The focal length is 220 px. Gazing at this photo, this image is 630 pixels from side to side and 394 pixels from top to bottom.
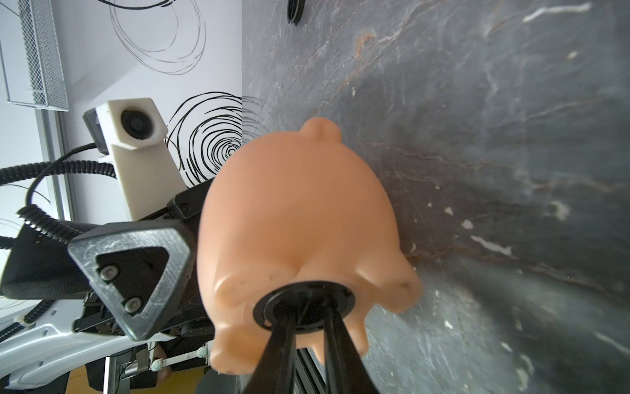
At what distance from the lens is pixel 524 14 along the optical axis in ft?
0.246

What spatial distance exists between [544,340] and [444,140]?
76 millimetres

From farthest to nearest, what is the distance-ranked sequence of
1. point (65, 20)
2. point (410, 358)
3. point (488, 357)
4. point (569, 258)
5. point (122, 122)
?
point (65, 20)
point (122, 122)
point (410, 358)
point (488, 357)
point (569, 258)

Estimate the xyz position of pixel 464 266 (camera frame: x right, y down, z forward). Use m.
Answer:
(0.067, 0.028, 0.095)

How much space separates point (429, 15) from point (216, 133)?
1.979ft

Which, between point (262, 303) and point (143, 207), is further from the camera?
point (143, 207)

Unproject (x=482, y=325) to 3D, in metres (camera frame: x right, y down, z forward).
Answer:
(0.071, 0.049, 0.089)

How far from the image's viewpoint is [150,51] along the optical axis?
0.521 metres

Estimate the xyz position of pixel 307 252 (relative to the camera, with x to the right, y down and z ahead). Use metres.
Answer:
(0.000, 0.019, 0.078)

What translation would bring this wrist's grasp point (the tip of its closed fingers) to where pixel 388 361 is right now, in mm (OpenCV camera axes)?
(49, 44, 40)

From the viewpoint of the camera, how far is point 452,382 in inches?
3.97

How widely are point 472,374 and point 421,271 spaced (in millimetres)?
41

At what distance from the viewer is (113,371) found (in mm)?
706

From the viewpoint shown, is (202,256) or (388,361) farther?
(388,361)

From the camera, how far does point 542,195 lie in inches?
2.86

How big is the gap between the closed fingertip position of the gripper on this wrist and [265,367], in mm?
40

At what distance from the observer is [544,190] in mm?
72

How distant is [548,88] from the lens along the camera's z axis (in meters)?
0.070

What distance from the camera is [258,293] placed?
0.256 feet

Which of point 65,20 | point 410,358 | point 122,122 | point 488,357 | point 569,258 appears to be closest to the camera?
point 569,258

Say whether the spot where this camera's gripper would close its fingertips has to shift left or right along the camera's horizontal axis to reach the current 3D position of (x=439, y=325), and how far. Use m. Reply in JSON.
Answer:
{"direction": "right", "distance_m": 0.063}

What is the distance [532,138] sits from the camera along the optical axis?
74mm

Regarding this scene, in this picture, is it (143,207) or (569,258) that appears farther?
(143,207)

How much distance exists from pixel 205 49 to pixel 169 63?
0.313 ft

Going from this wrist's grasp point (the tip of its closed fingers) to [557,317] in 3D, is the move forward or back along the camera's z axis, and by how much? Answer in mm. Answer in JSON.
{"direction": "back", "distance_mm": 25}

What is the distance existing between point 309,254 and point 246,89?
19.95 inches

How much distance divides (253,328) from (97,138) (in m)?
0.169
